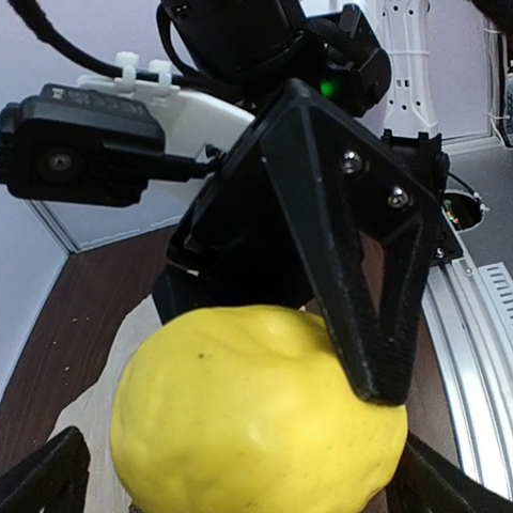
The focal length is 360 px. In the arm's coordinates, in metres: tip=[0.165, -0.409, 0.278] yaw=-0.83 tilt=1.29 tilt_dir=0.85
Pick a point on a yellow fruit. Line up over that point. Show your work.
Yellow fruit: at (238, 416)
Going straight down, the gripper lands at: (236, 453)
Error right in the picture ≈ 0.016 m
Error up in the picture ≈ -0.008 m, ignoring height (the point only appears above the landing spot because of the viewpoint)
Picture right, in the arm's axes = (cos(yaw), sin(yaw)) = (cos(-0.83), sin(-0.83)) = (0.675, -0.738)
Picture up, in the arm's axes = (-sin(yaw), cos(yaw)) = (0.738, 0.675)
Move = error right × picture right + error up × picture up = 0.016 × (0.675, -0.738) + (-0.008) × (0.738, 0.675) = (0.005, -0.017) m
Target = tip + move = (0.165, -0.409) + (0.005, -0.017) = (0.170, -0.426) m
Distance to move = √(0.005² + (-0.017)²) = 0.018 m
Lined up to begin with (within 0.02 m)? 0.018 < 0.02, so yes
